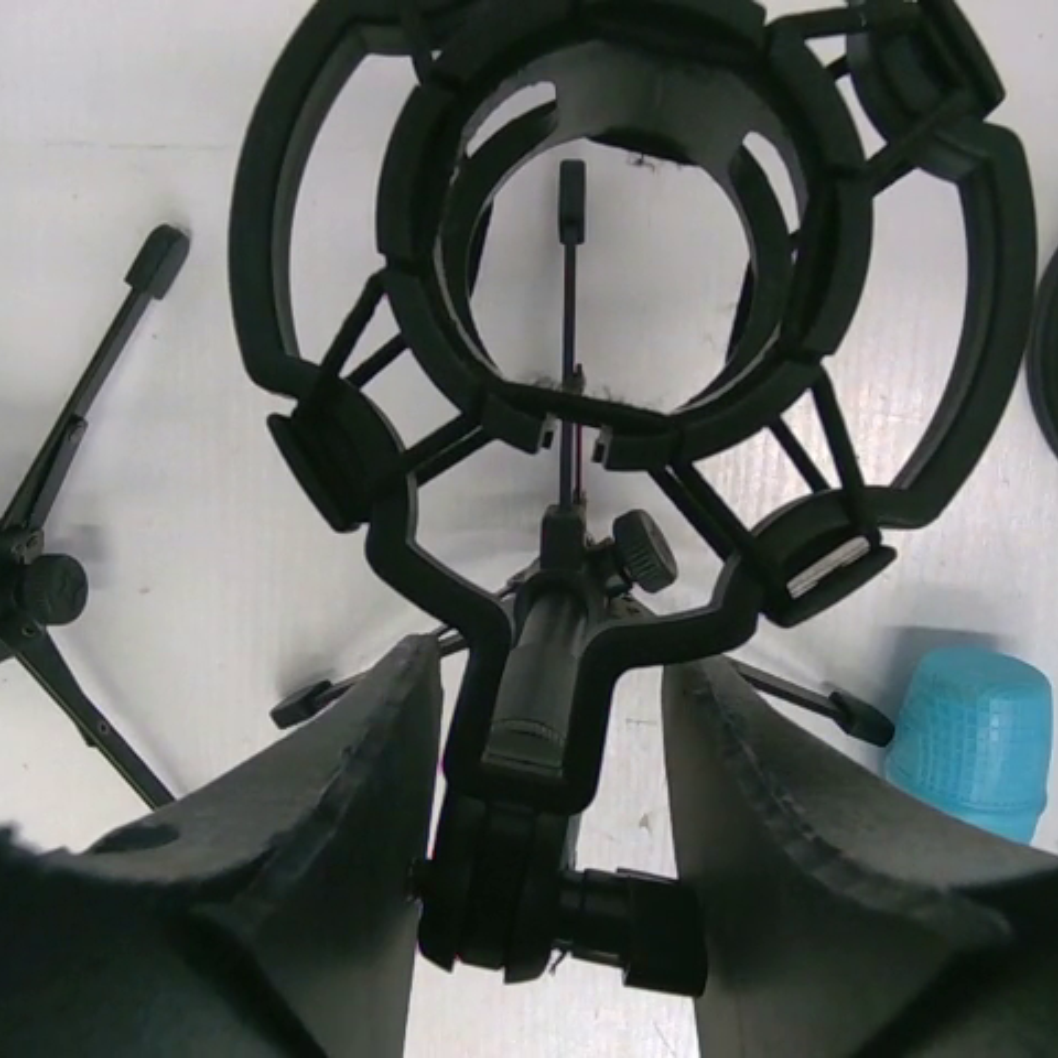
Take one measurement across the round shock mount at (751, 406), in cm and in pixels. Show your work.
Real size ≈ 8.4 cm
Edges: (296, 406), (1003, 406)
Size in pixels = 1003 - 296 = 707 px
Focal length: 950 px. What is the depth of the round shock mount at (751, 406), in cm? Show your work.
Depth = focal length * real size / size in pixels = 950 * 8.4 / 707 = 11.3 cm
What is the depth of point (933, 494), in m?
0.114
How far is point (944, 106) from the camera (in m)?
0.103
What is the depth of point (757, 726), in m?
0.102
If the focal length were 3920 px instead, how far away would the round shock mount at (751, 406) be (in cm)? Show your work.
Depth = focal length * real size / size in pixels = 3920 * 8.4 / 707 = 46.6 cm
